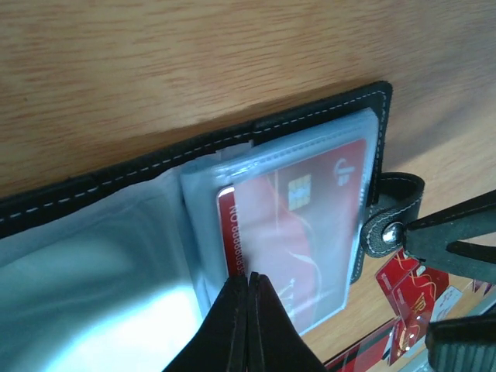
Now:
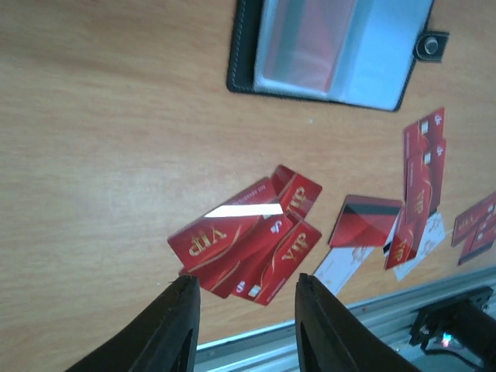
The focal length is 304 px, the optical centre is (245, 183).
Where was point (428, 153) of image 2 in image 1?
[422, 265]
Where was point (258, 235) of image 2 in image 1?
out of view
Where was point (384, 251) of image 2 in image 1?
[384, 357]
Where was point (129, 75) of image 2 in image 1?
out of view
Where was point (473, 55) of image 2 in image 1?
[473, 135]
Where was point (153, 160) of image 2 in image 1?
out of view
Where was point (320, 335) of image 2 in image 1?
on the gripper
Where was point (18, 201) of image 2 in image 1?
out of view
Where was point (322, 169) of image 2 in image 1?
out of view
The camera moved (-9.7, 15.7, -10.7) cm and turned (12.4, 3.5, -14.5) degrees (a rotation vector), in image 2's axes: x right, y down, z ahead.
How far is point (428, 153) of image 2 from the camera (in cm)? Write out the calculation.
Same point in image 1: (422, 265)
Lens distortion: small
Without the rotation = (422, 265) rotated by (-12.4, -3.5, 14.5) degrees = (378, 381)
Parallax in y = 381 - 153 = 228 px
Pixels from centre = 381 - 183 = 198 px
Depth = (focal length · move down - pixels from centre · move ahead) / parallax = (304 · 15.7 - 198 · (-10.7)) / 228 = (4772.8 - (-2118.6)) / 228 = 6891.4 / 228 = 30.2 cm
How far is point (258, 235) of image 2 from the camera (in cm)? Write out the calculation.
Same point in image 1: out of view, so can't triangulate
Depth by eye ≈ 24.1 cm
